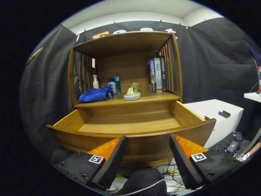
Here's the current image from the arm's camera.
(1) whether the blue cloth at pixel (95,94) is farther from the viewer than the countertop at pixel (150,98)
[1] Yes
[2] No
Solution: 1
(2) The countertop at pixel (150,98) and the blue cloth at pixel (95,94): distance?
[1] 55 cm
[2] 29 cm
Solution: 2
(3) Seen from the camera, which is farther off, the white box at pixel (215,114) or the surface at (170,130)?
[1] the surface at (170,130)
[2] the white box at pixel (215,114)
Solution: 2
(4) How much distance lies between the surface at (159,88) and the white box at pixel (215,114), point to point?
[1] 124 cm
[2] 72 cm
[3] 42 cm
[4] 213 cm
Solution: 3
(5) How much deeper does the surface at (92,54) sit in the image than the surface at (204,107)?
[1] 13 cm
[2] 9 cm
[3] 5 cm
[4] 7 cm
Solution: 2
(6) Checking: how far is the surface at (133,106) from my camera right now?
[1] 51 cm
[2] 107 cm
[3] 74 cm
Solution: 1
(7) The surface at (194,93) or the surface at (159,88), farther from camera?
[1] the surface at (194,93)
[2] the surface at (159,88)
Solution: 1
